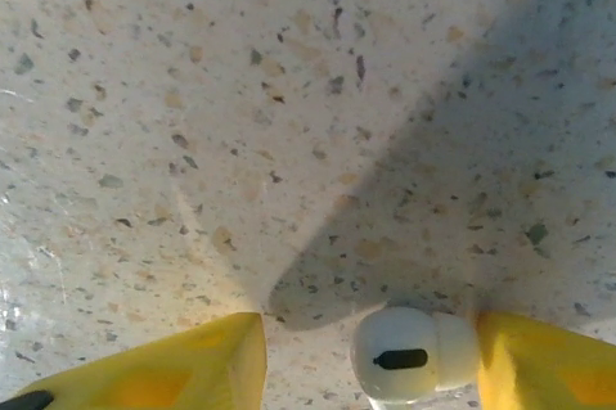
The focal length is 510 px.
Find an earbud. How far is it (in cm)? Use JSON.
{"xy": [413, 354], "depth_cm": 8.1}
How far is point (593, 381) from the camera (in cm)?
7.1
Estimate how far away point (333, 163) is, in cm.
7.5
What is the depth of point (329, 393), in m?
0.10
